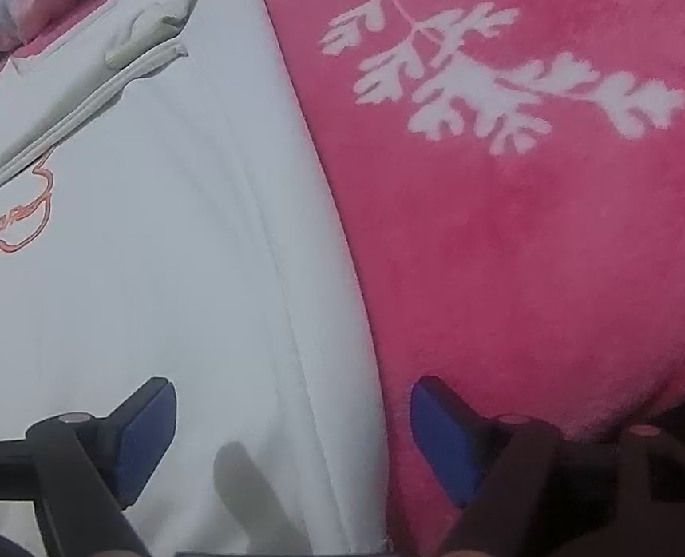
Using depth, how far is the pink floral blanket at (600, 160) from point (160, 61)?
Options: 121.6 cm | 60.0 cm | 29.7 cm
29.7 cm
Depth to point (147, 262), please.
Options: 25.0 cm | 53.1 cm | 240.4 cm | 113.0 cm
25.0 cm
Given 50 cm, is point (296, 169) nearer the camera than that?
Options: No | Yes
Yes
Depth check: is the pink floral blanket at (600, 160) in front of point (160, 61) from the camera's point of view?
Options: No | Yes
Yes
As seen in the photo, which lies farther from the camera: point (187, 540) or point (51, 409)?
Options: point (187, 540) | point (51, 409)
point (51, 409)
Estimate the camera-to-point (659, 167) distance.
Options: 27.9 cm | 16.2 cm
16.2 cm
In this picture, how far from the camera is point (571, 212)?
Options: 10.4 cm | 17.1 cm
17.1 cm
